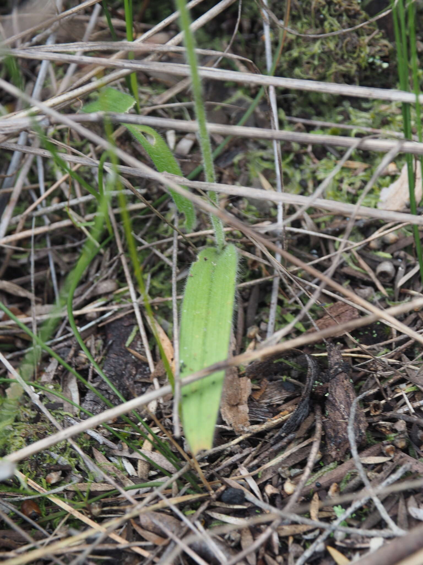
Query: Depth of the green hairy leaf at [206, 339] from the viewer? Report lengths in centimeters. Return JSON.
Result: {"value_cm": 20.8}
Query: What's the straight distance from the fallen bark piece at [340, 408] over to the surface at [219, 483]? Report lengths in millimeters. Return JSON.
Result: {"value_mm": 49}
